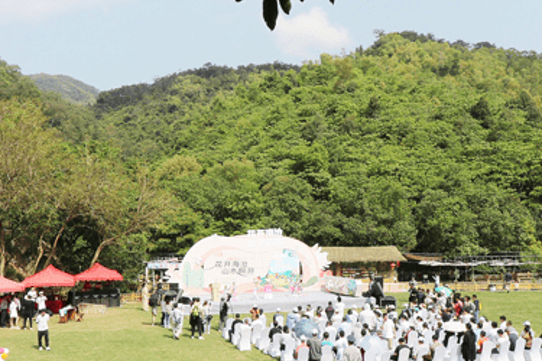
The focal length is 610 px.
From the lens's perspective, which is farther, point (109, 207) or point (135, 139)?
point (135, 139)

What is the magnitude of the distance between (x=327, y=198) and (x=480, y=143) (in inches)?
743

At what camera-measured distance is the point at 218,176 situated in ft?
182

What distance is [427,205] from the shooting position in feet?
167

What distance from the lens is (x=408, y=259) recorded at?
150 ft

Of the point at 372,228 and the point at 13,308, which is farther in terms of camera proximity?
the point at 372,228

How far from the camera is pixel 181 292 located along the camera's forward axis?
25161mm

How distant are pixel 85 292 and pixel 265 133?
4219 cm

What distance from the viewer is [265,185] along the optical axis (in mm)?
56134

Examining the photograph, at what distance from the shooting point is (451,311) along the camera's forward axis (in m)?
19.9

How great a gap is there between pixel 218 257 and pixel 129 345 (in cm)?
888

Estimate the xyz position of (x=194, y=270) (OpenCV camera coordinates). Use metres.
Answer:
(-3.38, 3.99, 26.14)

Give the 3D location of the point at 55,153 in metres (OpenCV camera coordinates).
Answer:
(-11.52, -1.37, 31.93)

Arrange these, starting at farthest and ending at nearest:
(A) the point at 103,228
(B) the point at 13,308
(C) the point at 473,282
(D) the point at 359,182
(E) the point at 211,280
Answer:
(D) the point at 359,182
(C) the point at 473,282
(A) the point at 103,228
(E) the point at 211,280
(B) the point at 13,308

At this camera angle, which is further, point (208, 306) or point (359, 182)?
point (359, 182)

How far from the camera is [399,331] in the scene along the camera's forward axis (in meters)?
16.6

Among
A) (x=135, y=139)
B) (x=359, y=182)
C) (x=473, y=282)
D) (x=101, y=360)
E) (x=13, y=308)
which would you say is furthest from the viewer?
(x=135, y=139)

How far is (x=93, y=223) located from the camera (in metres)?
31.3

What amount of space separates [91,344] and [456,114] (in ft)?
203

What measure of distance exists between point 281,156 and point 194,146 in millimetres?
11970

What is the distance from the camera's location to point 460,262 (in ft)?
149

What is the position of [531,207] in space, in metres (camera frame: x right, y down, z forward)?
(22.99, 2.50, 54.77)

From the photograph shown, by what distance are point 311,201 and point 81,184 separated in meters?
27.9
